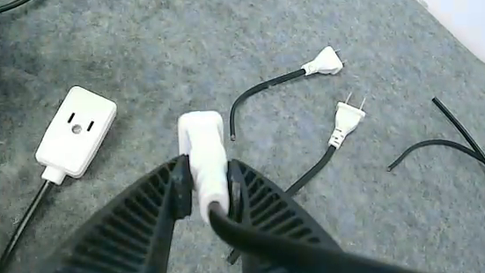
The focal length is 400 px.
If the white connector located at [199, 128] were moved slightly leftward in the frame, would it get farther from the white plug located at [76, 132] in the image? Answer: no
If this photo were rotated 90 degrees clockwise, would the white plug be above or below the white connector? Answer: above
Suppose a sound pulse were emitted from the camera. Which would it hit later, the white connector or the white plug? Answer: the white plug
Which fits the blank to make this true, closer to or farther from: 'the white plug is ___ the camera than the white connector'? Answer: farther from
